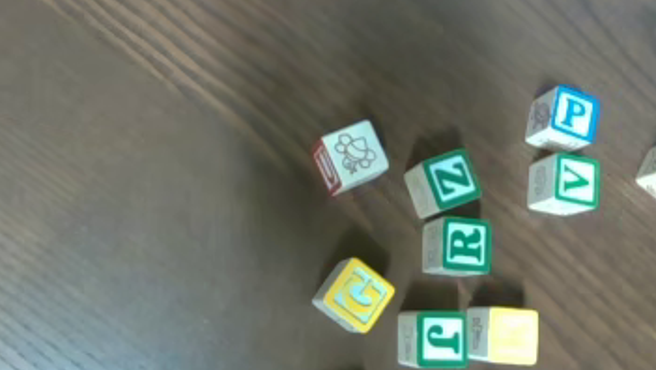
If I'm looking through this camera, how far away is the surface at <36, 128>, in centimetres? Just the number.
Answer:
33.1
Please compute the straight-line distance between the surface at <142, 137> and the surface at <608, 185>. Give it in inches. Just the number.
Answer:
11.8
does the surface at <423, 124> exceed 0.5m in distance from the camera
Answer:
No.
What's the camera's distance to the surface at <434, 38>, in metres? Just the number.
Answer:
0.399
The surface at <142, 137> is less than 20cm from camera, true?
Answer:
No.
